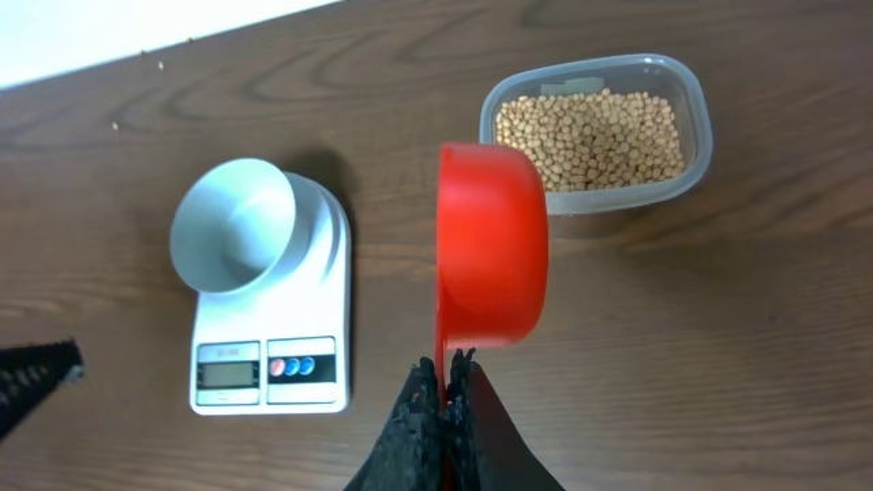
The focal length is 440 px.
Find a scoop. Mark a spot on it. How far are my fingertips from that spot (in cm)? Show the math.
Where the fingertips would meet: at (431, 406), depth ≈ 9.5 cm
Scoop: at (493, 225), depth ≈ 9.3 cm
Forward = object depth − fingertip depth = 9.3 − 9.5 = -0.2 cm
Right of the fingertips ≈ 1.3 cm
Down from the fingertips ≈ -3.9 cm
Distance = √(forward² + right² + down²) = √((-0.2)² + 1.3² + (-3.9)²) = 4.1 cm
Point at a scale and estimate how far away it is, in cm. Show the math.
Position in the image: (270, 325)
Edge pixels: (260, 161), (260, 413)
Apparent span = 413 − 161 = 252 px
Actual span ≈ 21.9 cm
Distance from the camera = focal length × actual span / apparent span = 440 × 21.9 / 252 = 38.2 cm
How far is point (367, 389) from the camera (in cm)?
38.0
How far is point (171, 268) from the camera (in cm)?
47.3
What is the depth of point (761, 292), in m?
0.329
